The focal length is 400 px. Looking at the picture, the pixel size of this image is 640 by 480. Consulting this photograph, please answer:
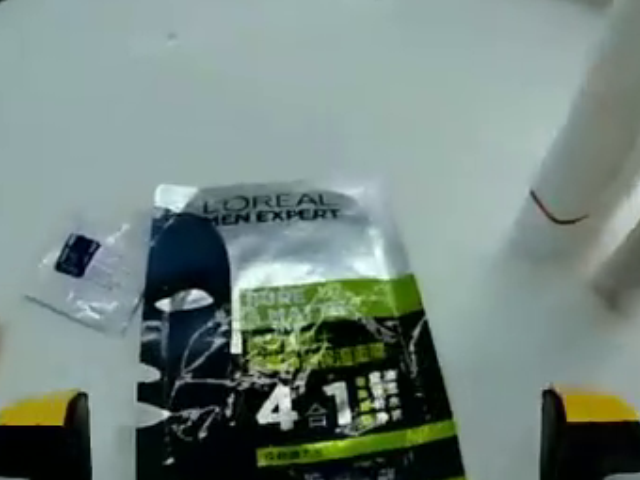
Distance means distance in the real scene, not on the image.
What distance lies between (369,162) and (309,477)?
0.524 ft

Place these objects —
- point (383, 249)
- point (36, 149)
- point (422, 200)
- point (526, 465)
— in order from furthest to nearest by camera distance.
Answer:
1. point (36, 149)
2. point (422, 200)
3. point (383, 249)
4. point (526, 465)

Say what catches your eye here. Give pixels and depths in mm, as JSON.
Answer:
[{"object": "flat mask packet", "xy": [290, 334], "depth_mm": 153}, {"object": "standing white tube", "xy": [620, 44], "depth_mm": 90}]

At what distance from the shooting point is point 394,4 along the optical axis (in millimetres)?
374

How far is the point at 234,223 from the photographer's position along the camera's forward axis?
185 millimetres

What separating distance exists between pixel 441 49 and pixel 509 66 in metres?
0.06

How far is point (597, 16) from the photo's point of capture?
480 mm

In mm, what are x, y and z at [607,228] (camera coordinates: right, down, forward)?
(173, -5, 195)

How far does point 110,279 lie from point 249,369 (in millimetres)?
79

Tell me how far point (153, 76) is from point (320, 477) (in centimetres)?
29.0

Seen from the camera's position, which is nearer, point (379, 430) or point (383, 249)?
point (379, 430)

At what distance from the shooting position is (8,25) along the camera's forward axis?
410 millimetres

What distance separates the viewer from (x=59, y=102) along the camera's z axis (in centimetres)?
25.6

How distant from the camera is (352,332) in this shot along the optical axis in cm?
15.4

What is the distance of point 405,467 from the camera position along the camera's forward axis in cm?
12.4

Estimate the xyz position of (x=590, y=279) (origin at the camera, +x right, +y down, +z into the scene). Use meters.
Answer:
(0.142, 0.022, 0.174)

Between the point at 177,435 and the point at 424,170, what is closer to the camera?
the point at 177,435

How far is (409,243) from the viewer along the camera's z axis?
184 millimetres
